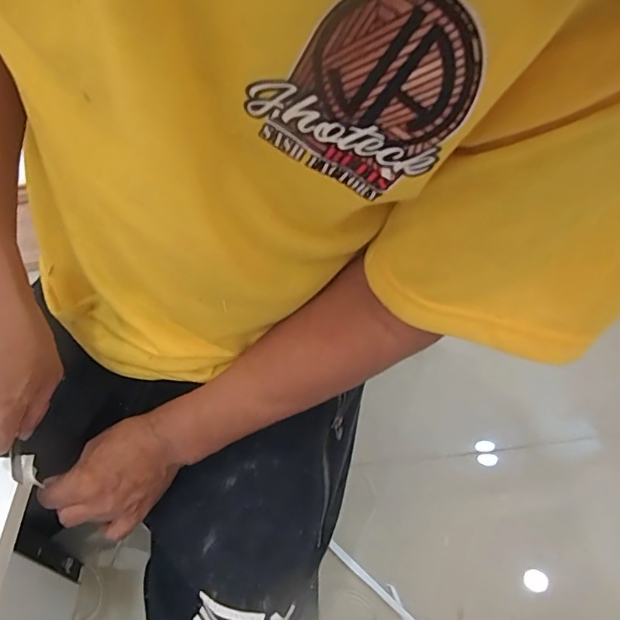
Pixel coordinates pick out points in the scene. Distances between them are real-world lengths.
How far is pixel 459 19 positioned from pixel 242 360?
0.251 metres

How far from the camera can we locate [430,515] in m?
0.634

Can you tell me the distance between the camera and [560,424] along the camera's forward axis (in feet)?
2.519

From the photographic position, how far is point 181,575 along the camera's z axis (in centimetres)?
40.4

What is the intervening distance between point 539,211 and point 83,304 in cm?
35.6

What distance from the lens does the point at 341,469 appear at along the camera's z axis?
0.458 m

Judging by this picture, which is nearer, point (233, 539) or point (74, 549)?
point (233, 539)

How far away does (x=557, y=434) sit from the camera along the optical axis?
30.06 inches

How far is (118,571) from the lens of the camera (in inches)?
21.75

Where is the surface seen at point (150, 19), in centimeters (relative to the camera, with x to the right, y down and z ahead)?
(-5.8, -9.9, 18.4)

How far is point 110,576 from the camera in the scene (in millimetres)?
546

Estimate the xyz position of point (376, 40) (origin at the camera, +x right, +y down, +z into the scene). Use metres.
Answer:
(0.020, -0.086, 0.182)

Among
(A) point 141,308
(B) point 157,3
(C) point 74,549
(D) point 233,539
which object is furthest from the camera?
(C) point 74,549

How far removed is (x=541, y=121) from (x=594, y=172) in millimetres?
38

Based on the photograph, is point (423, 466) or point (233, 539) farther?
point (423, 466)

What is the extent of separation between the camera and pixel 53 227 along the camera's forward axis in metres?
0.414

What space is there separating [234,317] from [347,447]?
0.204m

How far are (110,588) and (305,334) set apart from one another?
0.459m

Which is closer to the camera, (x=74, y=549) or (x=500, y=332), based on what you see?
(x=500, y=332)

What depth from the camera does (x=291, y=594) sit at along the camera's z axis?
40.1 centimetres

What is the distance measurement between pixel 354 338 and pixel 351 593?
40.1 centimetres

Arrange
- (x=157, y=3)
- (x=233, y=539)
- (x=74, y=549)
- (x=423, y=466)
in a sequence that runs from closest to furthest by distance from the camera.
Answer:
(x=157, y=3), (x=233, y=539), (x=74, y=549), (x=423, y=466)

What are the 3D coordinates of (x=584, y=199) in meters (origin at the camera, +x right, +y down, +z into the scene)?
(0.115, -0.044, 0.237)
